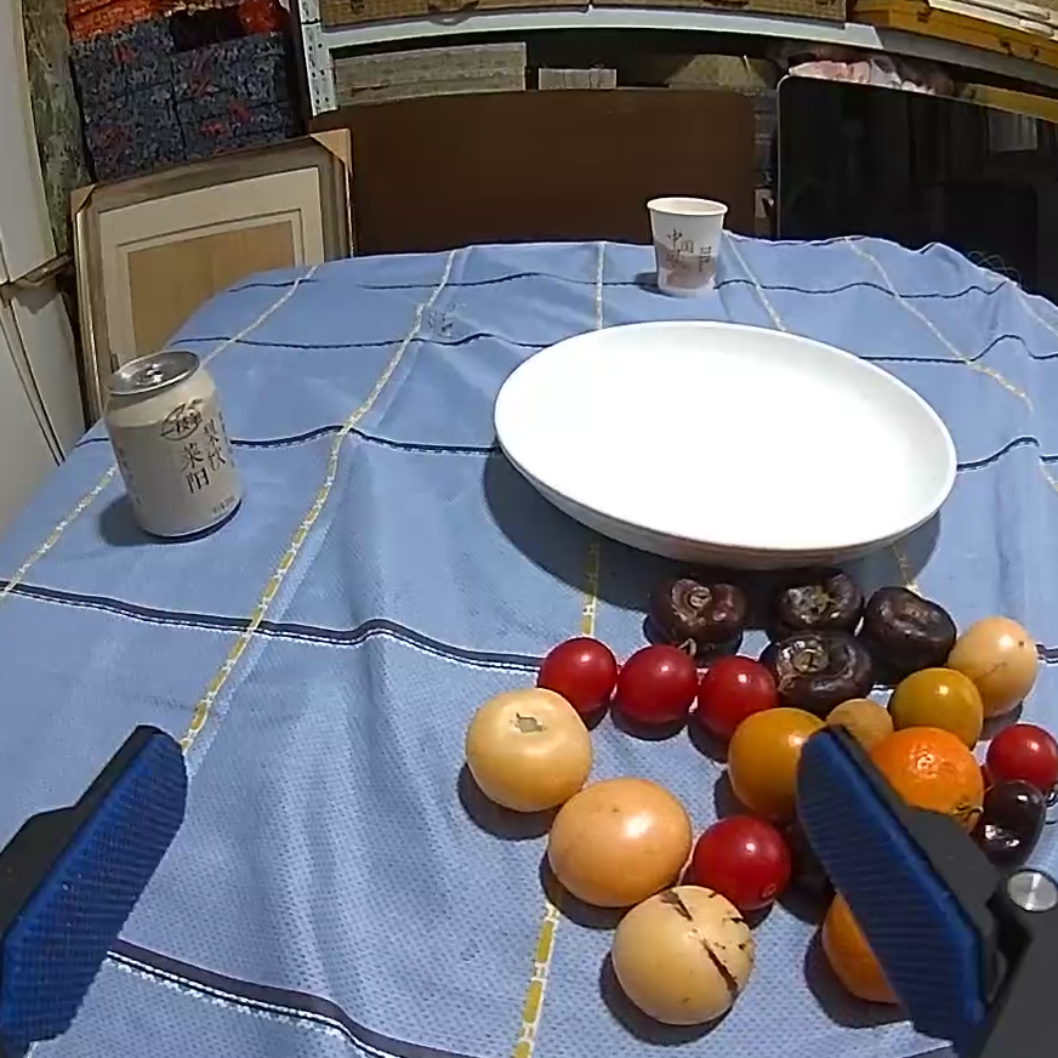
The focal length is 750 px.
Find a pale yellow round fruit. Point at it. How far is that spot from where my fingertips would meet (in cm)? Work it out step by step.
Where the fingertips would meet: pixel (488, 722), depth ≈ 13.1 cm
Pale yellow round fruit: pixel (530, 754), depth ≈ 23.1 cm
Forward = object depth - fingertip depth = 23.1 - 13.1 = 10.0 cm
Right of the fingertips ≈ 1.3 cm
Down from the fingertips ≈ 3.8 cm
Distance = √(forward² + right² + down²) = √(10.0² + 1.3² + 3.8²) = 10.8 cm
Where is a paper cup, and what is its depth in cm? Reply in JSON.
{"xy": [684, 228], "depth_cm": 60.9}
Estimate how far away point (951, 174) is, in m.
1.19
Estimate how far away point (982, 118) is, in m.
1.12
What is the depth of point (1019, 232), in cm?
122.8
